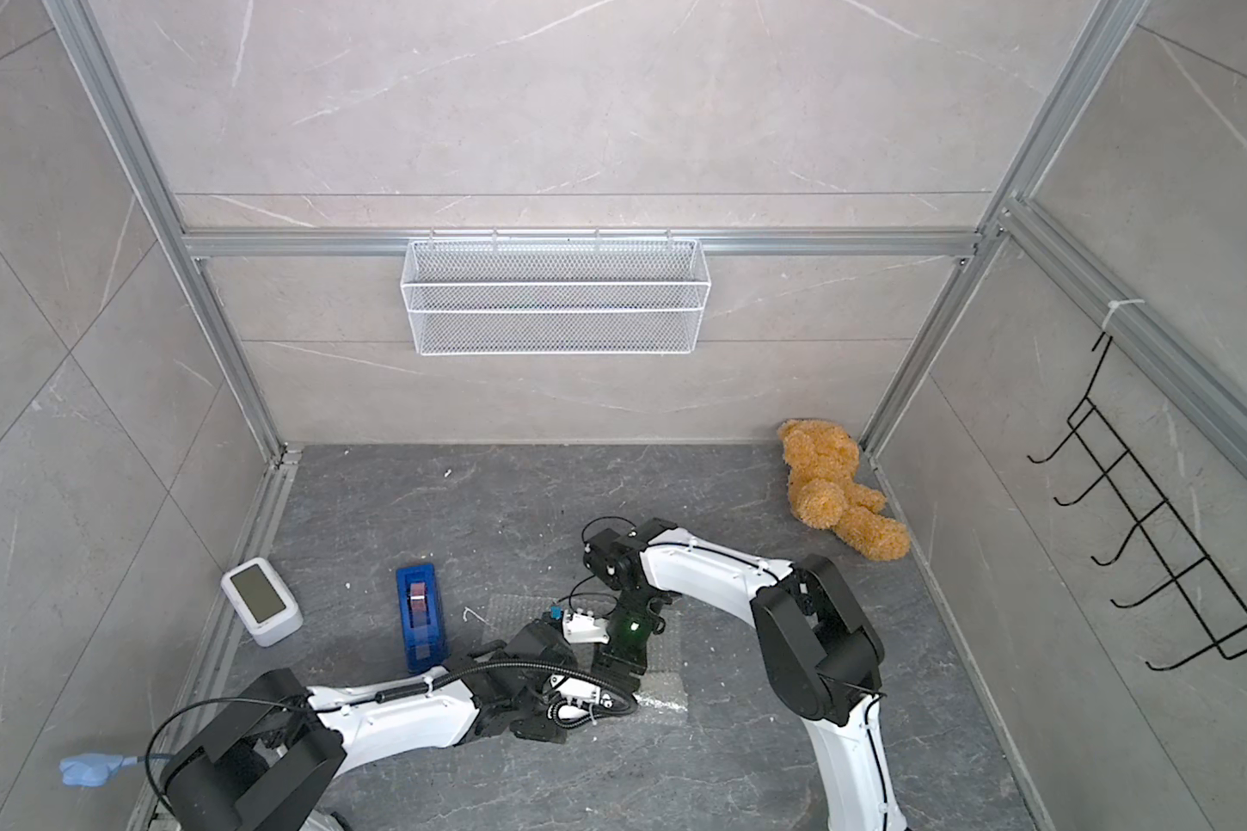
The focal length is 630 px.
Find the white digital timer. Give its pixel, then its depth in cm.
(261, 598), 96.6 cm
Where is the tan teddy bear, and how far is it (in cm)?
(816, 483), 96.7 cm
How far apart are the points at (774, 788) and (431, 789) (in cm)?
45.8
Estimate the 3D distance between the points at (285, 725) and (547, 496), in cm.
72.1
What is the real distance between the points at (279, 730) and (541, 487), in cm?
74.1
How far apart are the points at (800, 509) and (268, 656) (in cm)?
85.3
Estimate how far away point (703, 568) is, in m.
0.66
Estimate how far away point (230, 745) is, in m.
0.46
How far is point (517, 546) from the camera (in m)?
1.08
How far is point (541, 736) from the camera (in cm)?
78.4
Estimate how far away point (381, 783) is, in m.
0.84
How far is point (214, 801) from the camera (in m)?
0.44
